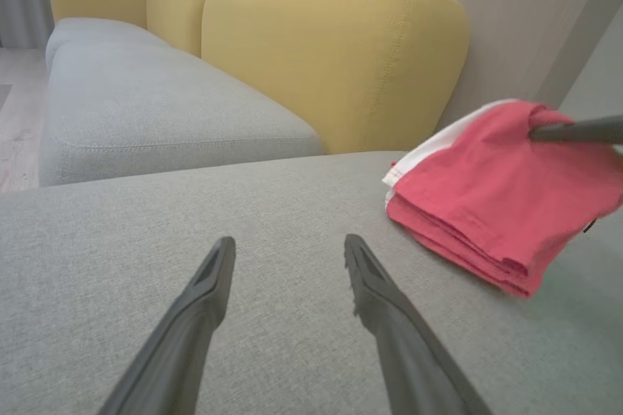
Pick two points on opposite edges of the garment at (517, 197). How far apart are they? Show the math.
Real size ≈ 12.1 cm
Endpoints: (458, 138), (564, 244)
Size in the image = √((564 − 458)² + (244 − 138)²) = 150 px
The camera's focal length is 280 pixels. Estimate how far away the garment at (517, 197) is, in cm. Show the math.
Depth = focal length × real size / size in the image = 280 × 12.1 / 150 = 22.6 cm
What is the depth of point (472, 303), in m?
0.224
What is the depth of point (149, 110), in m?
0.526
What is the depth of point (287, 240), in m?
0.240
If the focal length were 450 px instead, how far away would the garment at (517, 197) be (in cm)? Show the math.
Depth = focal length × real size / size in the image = 450 × 12.1 / 150 = 36.3 cm
